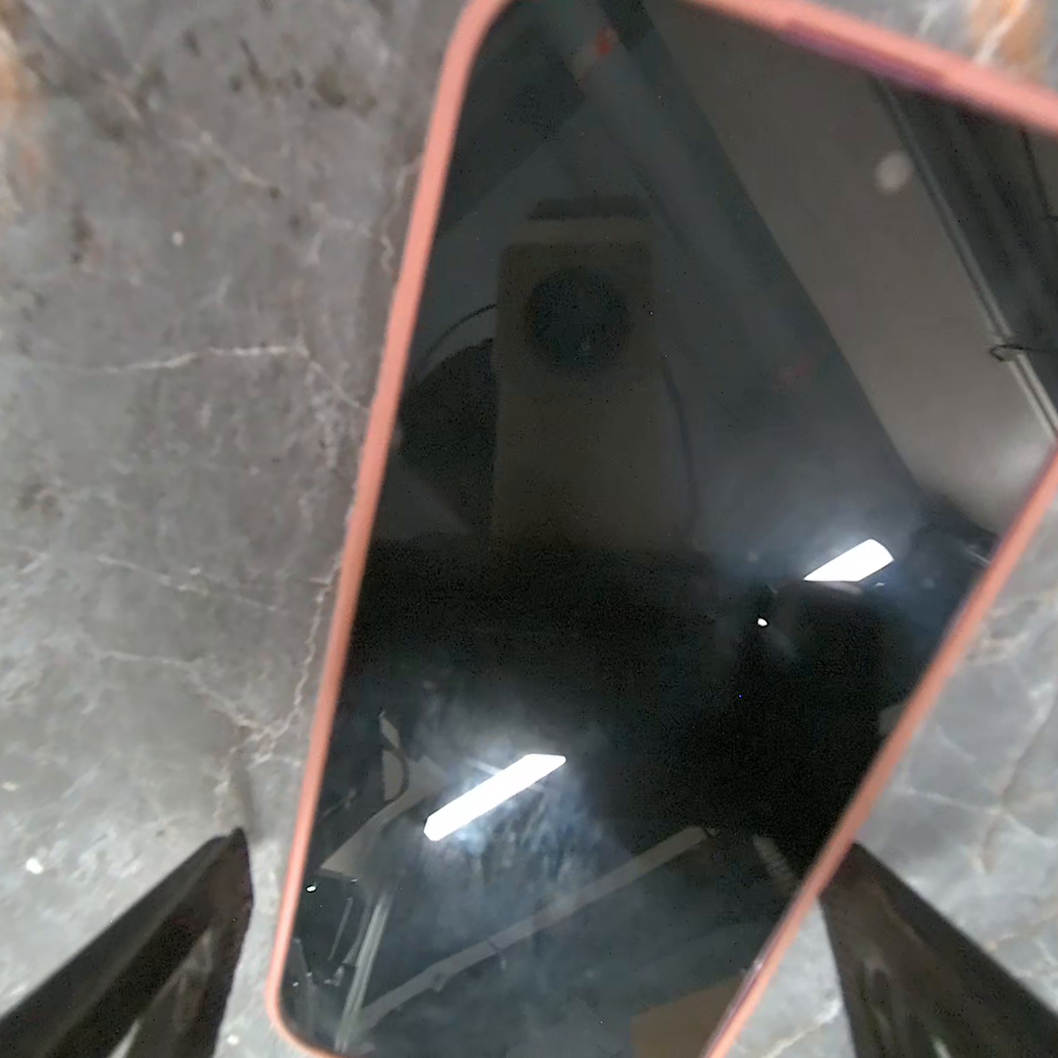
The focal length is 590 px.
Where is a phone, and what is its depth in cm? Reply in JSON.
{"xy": [788, 266], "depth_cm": 7.0}
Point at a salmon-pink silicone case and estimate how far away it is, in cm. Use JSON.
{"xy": [953, 85], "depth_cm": 6.4}
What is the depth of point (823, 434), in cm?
7.6
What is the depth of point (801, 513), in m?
0.079
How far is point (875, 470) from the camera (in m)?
0.077
